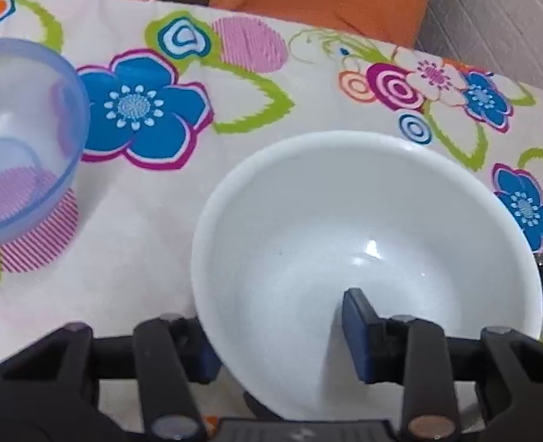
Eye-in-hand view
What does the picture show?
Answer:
A black gripper holds the rim of a white bowl over a flowered tablecloth, with a translucent blue container at the left.
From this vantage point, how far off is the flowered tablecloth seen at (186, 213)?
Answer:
8.1 in
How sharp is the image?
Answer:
Slightly soft
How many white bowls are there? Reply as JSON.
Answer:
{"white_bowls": 1}
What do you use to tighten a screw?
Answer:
A screwdriver
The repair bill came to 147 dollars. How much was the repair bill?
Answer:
The repair bill was 147 dollars.
